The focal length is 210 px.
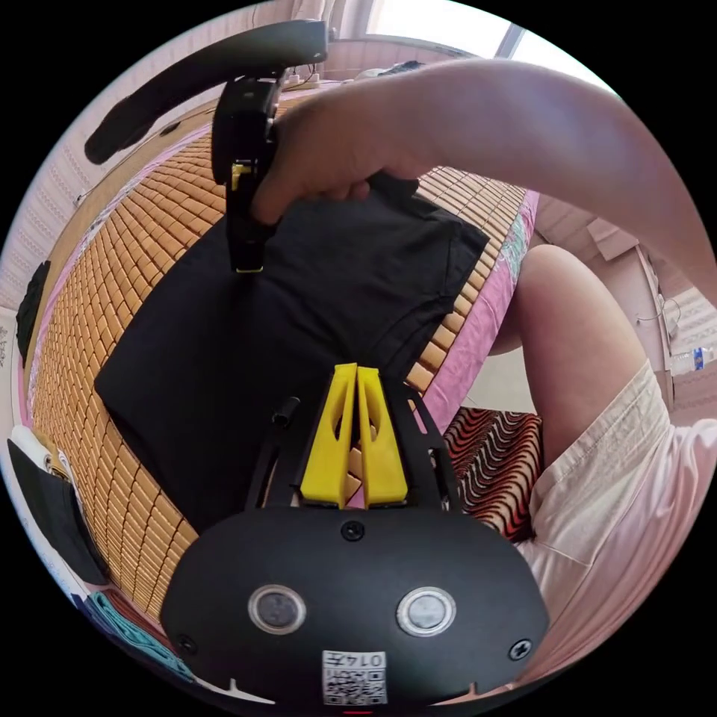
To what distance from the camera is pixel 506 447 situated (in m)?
0.251

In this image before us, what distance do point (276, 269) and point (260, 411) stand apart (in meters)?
0.156

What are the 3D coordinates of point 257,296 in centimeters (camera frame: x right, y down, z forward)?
(-11.4, -7.4, 20.6)

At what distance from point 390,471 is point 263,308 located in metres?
0.203

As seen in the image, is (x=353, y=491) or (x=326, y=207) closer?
(x=353, y=491)

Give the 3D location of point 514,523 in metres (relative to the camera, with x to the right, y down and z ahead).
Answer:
(0.215, 0.223, 0.195)

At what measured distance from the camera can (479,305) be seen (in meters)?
0.241

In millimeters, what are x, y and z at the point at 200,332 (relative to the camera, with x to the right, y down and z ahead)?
(-181, -36, 193)

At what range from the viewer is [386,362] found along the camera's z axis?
20.7 centimetres

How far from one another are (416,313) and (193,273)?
0.286 m

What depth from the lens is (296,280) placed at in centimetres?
21.3

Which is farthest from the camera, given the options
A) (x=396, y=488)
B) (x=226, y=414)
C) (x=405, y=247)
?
(x=405, y=247)

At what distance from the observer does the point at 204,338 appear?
19.3cm

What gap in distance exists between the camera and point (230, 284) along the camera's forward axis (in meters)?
0.206

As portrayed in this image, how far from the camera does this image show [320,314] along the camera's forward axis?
208 mm

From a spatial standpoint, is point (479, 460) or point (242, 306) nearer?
point (242, 306)

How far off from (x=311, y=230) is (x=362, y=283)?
0.334ft

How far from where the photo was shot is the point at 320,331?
0.205 m

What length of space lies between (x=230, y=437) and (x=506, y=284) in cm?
42.3

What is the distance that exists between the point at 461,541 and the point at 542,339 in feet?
1.147

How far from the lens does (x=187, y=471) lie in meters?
0.163

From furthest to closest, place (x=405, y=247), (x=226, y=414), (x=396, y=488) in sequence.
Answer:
(x=405, y=247), (x=226, y=414), (x=396, y=488)
